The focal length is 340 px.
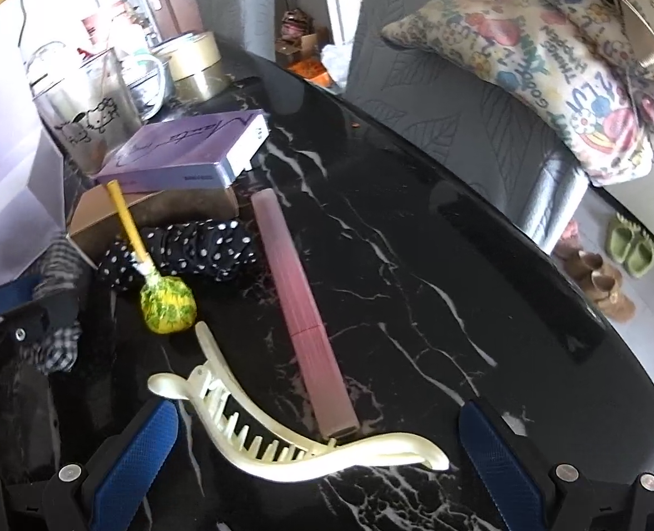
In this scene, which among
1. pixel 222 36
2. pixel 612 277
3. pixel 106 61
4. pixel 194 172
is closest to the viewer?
pixel 194 172

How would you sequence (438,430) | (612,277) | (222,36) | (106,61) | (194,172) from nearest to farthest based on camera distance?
(438,430) → (194,172) → (106,61) → (222,36) → (612,277)

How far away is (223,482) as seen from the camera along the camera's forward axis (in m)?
0.105

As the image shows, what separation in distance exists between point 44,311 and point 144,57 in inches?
9.96

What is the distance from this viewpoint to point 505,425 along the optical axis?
0.083m

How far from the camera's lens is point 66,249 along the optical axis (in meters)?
0.170

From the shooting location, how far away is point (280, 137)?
245mm

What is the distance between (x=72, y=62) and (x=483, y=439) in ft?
1.781

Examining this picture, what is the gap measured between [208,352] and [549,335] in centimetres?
14.0

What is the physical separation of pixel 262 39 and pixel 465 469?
27.09 inches

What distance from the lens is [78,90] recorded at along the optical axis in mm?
194

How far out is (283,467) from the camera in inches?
3.59

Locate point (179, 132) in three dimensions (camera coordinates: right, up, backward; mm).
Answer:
(-78, 73, -162)

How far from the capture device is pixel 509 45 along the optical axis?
19.7 cm

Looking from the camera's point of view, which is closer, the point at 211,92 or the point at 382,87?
the point at 211,92

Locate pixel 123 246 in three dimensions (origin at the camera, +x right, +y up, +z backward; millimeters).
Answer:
(-113, 13, -166)

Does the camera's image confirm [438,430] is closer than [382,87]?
Yes

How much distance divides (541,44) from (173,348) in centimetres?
31.0

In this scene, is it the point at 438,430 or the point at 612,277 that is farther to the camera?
the point at 612,277

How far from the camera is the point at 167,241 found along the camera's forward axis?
0.157m

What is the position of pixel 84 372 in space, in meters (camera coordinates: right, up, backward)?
(-0.130, -0.054, -0.143)

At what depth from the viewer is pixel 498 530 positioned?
80 millimetres

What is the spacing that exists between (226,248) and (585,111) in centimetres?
26.2
